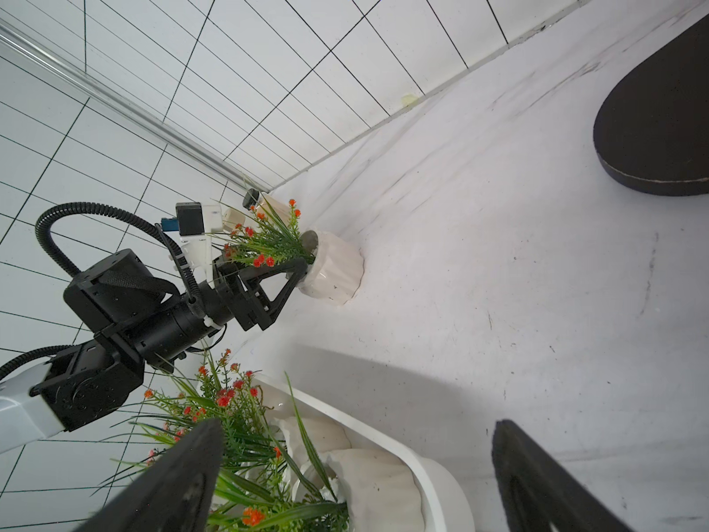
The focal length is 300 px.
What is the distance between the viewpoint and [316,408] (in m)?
0.29

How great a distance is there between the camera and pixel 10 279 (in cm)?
60.0

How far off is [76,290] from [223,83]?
1.550 ft

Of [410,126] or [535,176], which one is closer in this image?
[535,176]

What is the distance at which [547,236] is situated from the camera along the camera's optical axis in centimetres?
26.3

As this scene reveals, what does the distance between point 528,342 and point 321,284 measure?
245mm

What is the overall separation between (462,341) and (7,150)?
3.020 feet

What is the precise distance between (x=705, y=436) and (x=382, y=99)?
1.758 ft

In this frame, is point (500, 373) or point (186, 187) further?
point (186, 187)

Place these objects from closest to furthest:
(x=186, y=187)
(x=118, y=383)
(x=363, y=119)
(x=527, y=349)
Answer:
1. (x=527, y=349)
2. (x=118, y=383)
3. (x=363, y=119)
4. (x=186, y=187)

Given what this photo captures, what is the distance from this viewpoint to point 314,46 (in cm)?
47.5

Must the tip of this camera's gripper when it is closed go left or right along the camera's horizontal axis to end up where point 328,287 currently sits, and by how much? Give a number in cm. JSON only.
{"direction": "left", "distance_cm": 3.7}

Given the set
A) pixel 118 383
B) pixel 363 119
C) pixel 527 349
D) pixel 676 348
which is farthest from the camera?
pixel 363 119

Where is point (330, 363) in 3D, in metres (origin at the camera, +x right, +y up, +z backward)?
(-0.033, -0.126, -0.412)

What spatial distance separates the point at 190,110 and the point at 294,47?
0.35 meters

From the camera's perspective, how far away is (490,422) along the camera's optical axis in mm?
242

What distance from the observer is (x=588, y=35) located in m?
0.31

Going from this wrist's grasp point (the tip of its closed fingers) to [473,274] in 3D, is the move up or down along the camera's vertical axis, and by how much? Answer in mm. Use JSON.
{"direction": "up", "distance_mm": 43}

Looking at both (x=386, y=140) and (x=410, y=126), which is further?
(x=386, y=140)

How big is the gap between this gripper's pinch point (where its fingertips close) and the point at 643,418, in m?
0.20

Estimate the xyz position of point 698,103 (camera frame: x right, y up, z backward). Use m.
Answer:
(0.236, 0.104, -0.203)

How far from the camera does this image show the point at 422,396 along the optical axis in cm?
29.4

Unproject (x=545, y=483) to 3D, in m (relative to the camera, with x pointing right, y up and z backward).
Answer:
(0.046, -0.049, -0.072)

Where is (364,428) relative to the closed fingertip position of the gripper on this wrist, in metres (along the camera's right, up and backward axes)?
(0.007, -0.073, -0.147)

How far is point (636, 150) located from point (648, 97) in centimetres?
4.5

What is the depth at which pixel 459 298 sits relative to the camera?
11.98 inches

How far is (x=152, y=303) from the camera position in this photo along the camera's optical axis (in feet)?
1.09
